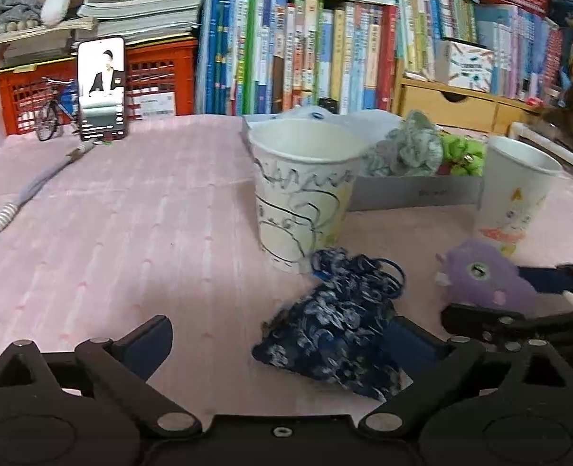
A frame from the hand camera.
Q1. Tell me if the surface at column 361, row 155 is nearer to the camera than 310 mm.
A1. yep

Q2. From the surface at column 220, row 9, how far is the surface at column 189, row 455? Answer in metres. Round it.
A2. 0.60 m

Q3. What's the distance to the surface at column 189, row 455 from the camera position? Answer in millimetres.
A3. 50 mm

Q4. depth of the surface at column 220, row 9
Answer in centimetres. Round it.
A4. 49 cm

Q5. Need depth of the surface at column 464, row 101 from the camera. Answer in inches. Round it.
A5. 25 in

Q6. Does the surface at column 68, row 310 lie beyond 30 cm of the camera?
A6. nope

